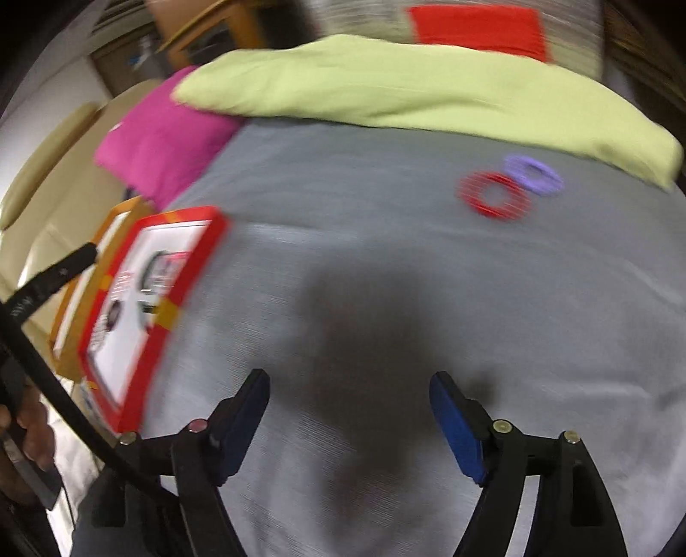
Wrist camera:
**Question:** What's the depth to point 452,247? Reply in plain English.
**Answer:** The range from the camera to point 452,247 is 7.3 inches.

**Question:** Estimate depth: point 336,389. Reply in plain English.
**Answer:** In this image, the depth of point 336,389 is roughly 6.2 inches.

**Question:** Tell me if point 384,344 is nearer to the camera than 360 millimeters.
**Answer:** yes

